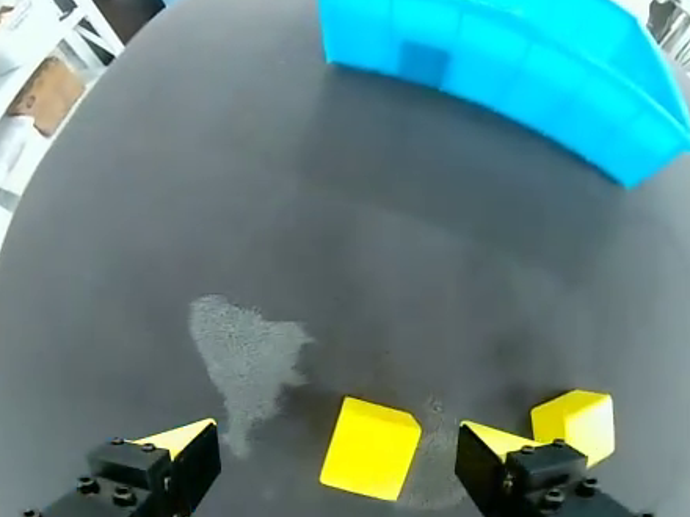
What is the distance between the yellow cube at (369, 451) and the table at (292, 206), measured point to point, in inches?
4.6 inches.
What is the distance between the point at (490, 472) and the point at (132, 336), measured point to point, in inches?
6.7 inches.
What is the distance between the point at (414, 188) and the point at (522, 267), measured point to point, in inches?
2.7 inches.
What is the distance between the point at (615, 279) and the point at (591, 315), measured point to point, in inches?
1.3 inches.
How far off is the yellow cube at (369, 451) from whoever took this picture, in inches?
3.9 inches.
